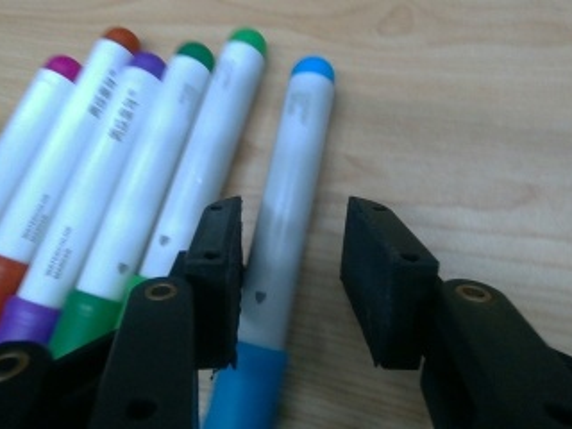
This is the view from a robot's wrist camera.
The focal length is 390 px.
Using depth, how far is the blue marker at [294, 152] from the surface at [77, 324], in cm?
7.6 centimetres.
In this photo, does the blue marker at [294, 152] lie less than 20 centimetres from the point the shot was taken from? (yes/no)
Yes.
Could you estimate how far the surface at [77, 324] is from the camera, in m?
0.100 metres.
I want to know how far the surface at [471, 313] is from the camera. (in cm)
6.5 centimetres.
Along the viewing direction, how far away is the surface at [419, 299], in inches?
2.9 inches.
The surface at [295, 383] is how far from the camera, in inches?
4.2 inches.
